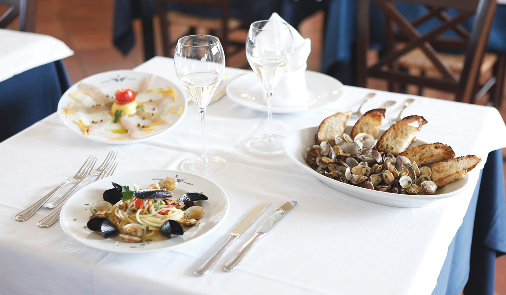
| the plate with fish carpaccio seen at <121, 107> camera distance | 56 inches |
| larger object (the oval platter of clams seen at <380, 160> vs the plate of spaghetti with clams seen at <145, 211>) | the oval platter of clams |
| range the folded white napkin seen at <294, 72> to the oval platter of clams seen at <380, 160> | 15 inches |
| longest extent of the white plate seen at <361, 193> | 12 inches |
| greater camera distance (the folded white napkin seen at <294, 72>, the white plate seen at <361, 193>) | the folded white napkin |
